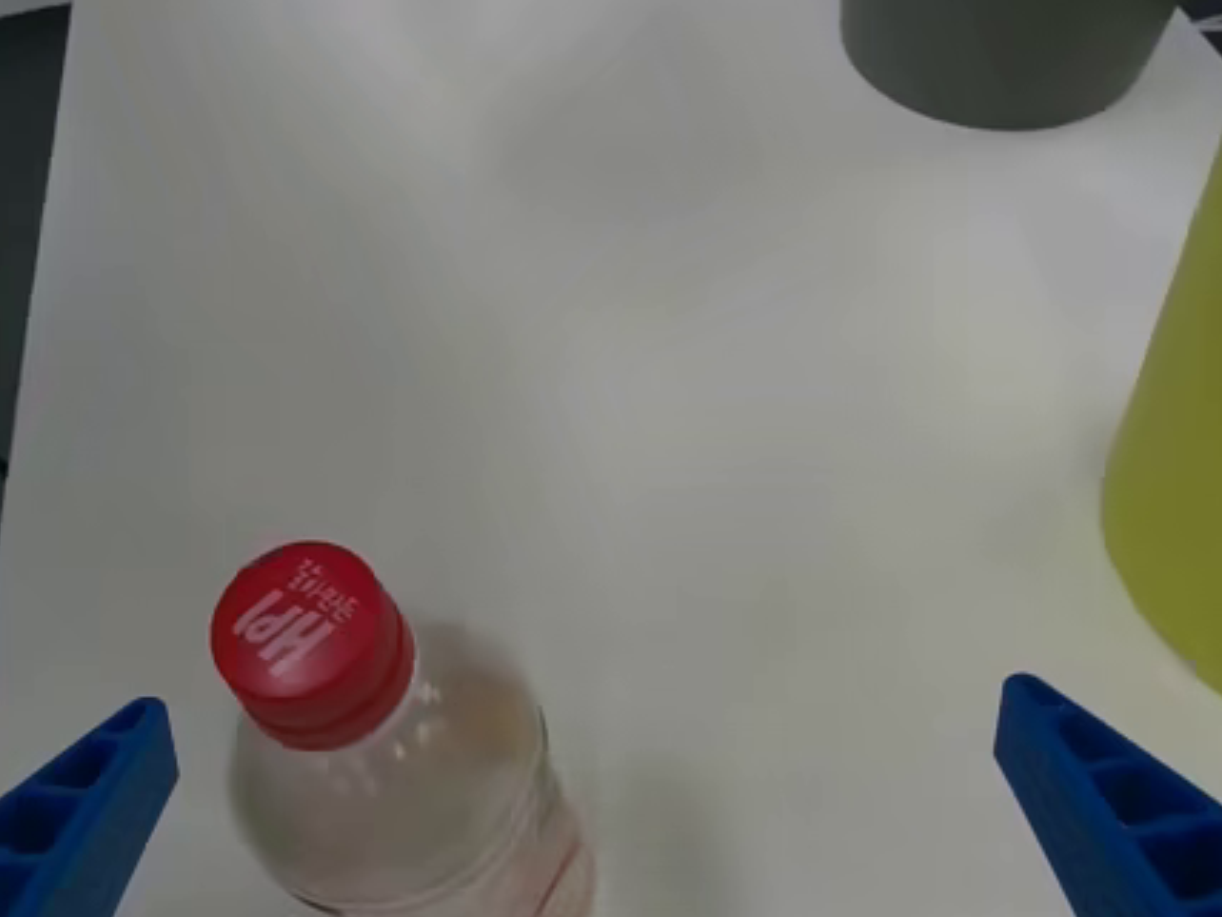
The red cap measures 3 centimeters across.
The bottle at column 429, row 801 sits 21 centimeters from the camera.
